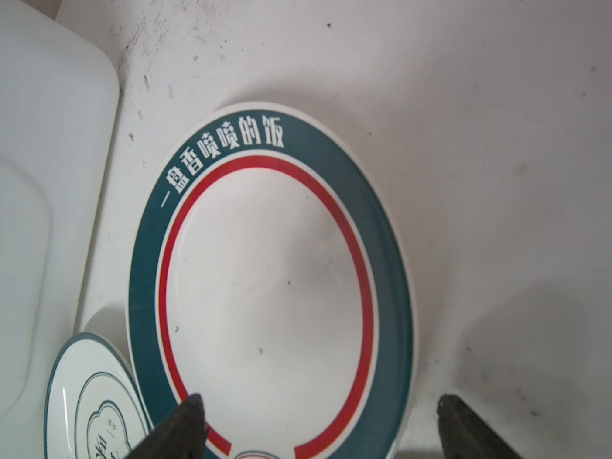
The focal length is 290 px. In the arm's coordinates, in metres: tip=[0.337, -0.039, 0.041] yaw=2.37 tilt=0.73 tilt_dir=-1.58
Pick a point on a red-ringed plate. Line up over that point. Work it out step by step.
Red-ringed plate: at (271, 278)
Where the gripper would land: (353, 377)
Gap right in the image: about -0.047 m
Gap up in the image: about 0.035 m
Image right, in the arm's axes = (cos(yaw), sin(yaw)) = (cos(2.37), sin(2.37)) = (-0.717, 0.697)
Image up, in the arm's axes = (-sin(yaw), cos(yaw)) = (-0.697, -0.717)
Move = gap right * image right + gap up * image up = -0.047 * (-0.717, 0.697) + 0.035 * (-0.697, -0.717) = (0.009, -0.058) m
New position = tip + move = (0.337, -0.039) + (0.009, -0.058) = (0.346, -0.097) m
Length of the move = sqrt(0.009^2 + (-0.058)^2) = 0.059 m
Lined up already (within 0.02 m)? 0.059 >= 0.02, so no
